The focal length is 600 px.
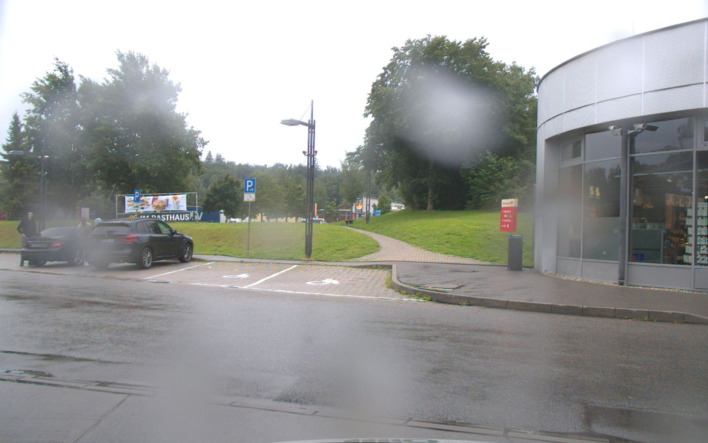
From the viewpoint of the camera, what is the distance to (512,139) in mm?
42974

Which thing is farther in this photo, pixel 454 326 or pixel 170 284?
pixel 170 284

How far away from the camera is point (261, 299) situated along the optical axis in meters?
12.2

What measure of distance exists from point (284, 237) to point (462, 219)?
12.0 metres

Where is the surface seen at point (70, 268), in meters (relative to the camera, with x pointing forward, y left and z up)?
(20.93, 10.17, -1.69)

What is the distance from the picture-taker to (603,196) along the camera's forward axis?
2180 centimetres

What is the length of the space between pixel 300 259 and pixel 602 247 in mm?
11833

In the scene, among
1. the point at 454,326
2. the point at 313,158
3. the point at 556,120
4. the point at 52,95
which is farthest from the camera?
the point at 52,95

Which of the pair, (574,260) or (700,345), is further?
(574,260)

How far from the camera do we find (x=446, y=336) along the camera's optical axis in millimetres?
8001

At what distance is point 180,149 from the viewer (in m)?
59.9

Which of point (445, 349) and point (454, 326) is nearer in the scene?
point (445, 349)

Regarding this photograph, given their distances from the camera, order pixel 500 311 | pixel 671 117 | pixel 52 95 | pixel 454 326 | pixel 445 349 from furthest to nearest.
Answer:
pixel 52 95, pixel 671 117, pixel 500 311, pixel 454 326, pixel 445 349

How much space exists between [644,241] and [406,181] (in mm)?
39569

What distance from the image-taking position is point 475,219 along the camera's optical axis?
115 ft

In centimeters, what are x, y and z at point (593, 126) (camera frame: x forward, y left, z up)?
(1505, -590, 219)

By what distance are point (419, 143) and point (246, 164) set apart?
22.6m

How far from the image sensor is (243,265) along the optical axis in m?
21.1

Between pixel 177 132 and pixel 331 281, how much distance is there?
39457 millimetres

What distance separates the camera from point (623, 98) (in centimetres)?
1382

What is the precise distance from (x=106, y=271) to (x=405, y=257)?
10.3 meters

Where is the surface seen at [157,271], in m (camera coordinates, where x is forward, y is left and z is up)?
(19.41, 6.60, -1.65)

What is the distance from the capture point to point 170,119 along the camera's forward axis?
2194 inches
